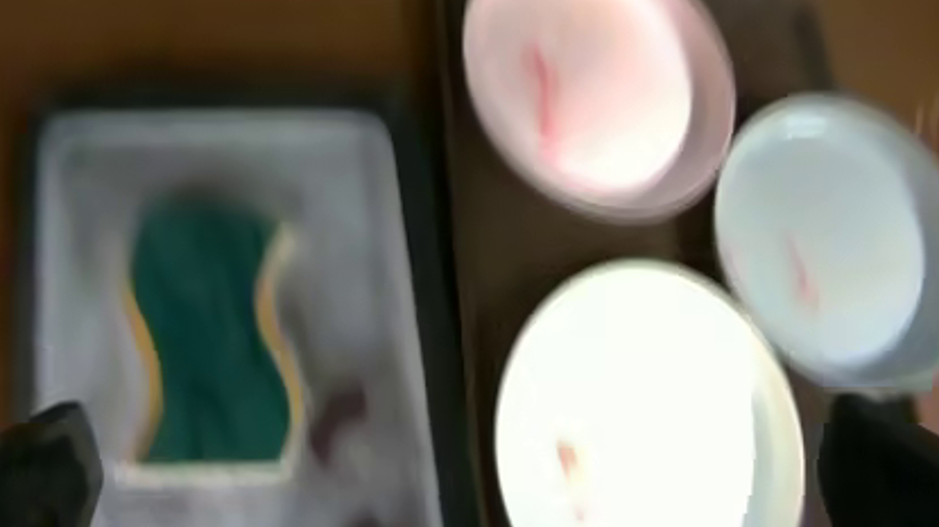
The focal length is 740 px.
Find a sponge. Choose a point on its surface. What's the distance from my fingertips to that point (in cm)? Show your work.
Where the fingertips would meet: at (457, 440), depth ≈ 9.5 cm
Sponge: at (222, 374), depth ≈ 34.8 cm
Ahead = object depth - fingertip depth = 34.8 - 9.5 = 25.3 cm
Right of the fingertips ≈ -11.4 cm
Down from the fingertips ≈ 5.9 cm
Total distance = √(ahead² + right² + down²) = √(25.3² + (-11.4)² + 5.9²) = 28.4 cm
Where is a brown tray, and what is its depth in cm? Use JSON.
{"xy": [523, 243], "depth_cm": 42.7}
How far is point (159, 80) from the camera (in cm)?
39.1
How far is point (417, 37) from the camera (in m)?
0.452
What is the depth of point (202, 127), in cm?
38.7
